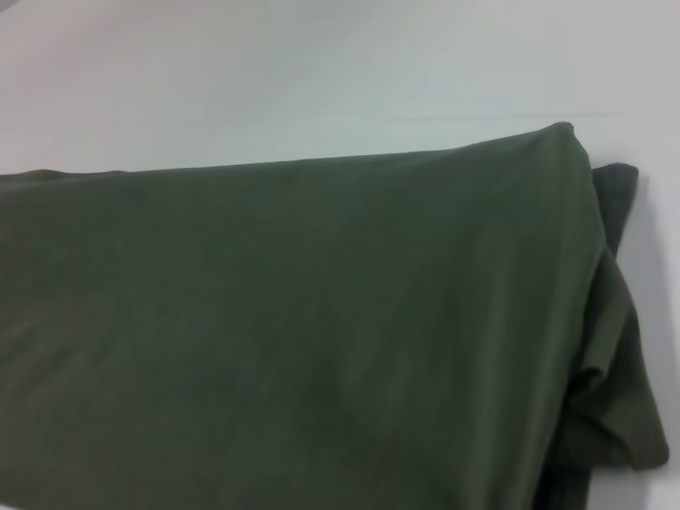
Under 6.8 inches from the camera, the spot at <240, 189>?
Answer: no
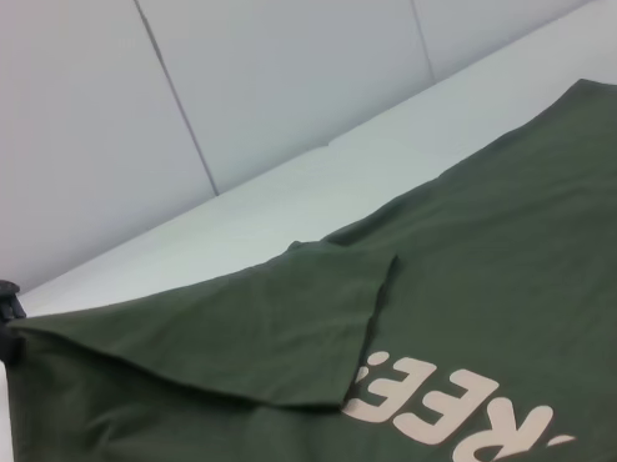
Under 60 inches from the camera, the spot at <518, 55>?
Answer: yes
